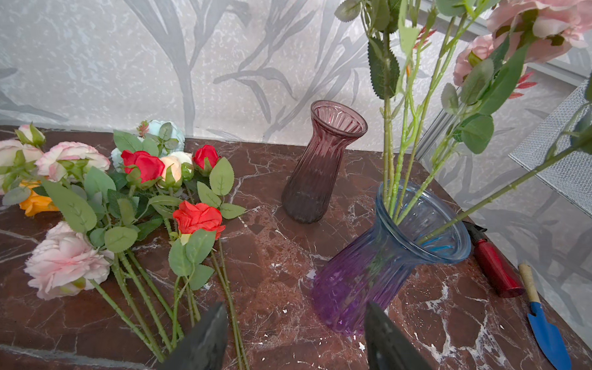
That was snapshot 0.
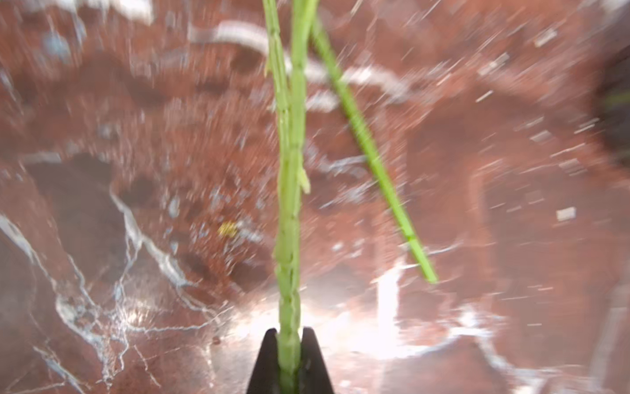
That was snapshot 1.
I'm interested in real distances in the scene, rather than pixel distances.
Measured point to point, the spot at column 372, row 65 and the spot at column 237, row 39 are 0.080 m apart.
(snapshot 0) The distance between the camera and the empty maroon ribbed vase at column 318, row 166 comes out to 0.387 m.
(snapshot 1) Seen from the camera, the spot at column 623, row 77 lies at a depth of 0.213 m.
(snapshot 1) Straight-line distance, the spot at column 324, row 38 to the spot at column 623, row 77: 0.207 m.
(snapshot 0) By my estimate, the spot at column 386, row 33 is 0.173 m from the camera.
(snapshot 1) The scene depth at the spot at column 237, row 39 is 0.153 m.
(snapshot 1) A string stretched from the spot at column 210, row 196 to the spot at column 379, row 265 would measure 0.104 m.
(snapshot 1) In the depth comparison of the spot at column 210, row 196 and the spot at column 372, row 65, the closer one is the spot at column 210, row 196.
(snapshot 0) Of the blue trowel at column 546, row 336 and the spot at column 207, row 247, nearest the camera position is the spot at column 207, row 247.
